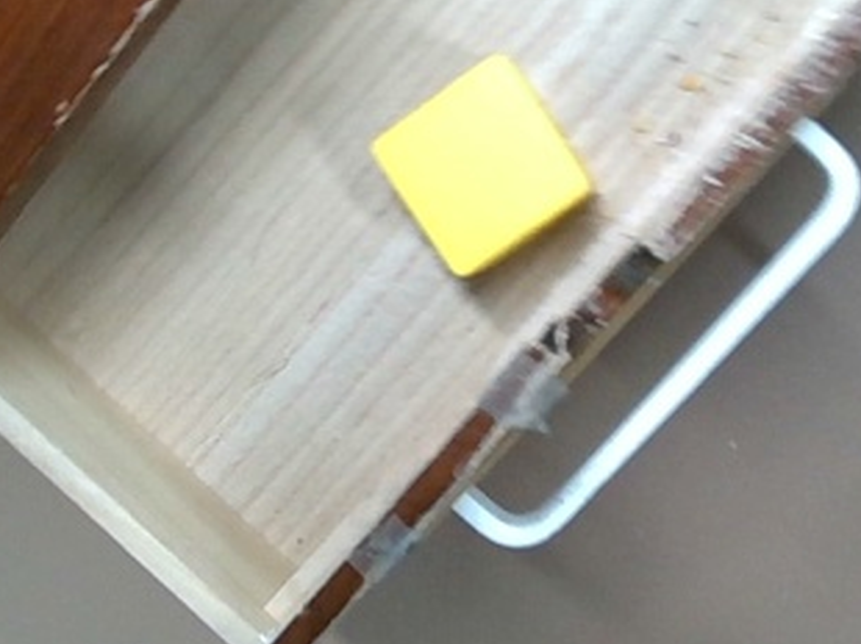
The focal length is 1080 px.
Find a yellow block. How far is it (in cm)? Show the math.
Location: (481, 165)
Endpoints: (436, 99), (533, 238)
Size in the image = sqrt((533 - 436)^2 + (238 - 99)^2) = 169 px
True size ≈ 5.0 cm
Distance from the camera = focal length * true size / size in the image = 1080 * 5.0 / 169 = 32.0 cm
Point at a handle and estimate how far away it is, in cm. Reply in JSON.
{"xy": [506, 526], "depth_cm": 34.4}
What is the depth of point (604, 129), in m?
0.363
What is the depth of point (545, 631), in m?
0.497
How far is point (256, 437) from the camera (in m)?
0.384
